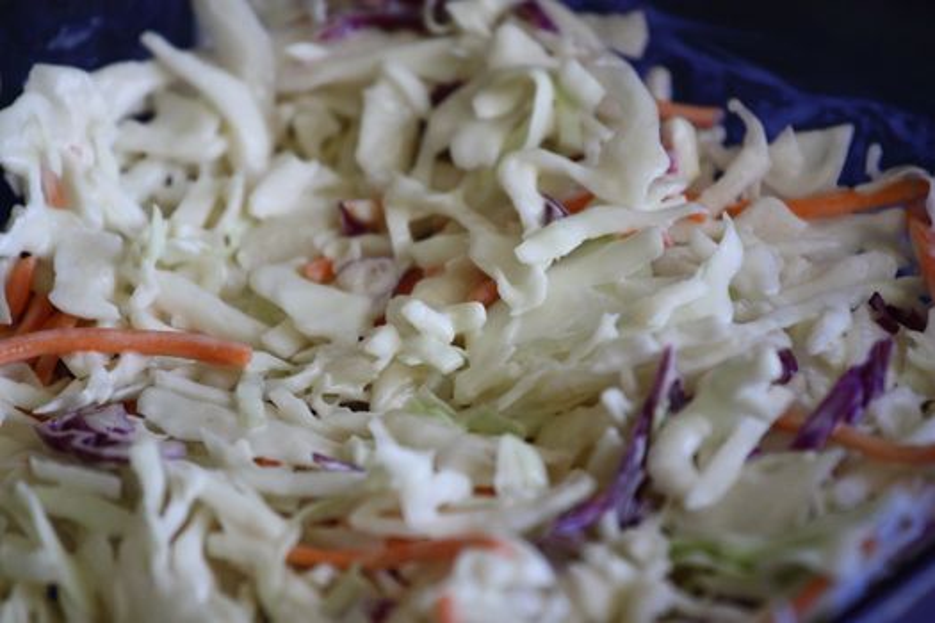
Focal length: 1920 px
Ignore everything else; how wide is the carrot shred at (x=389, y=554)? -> About 0.4 centimetres.
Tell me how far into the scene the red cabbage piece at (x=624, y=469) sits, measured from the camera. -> About 30.7 centimetres.
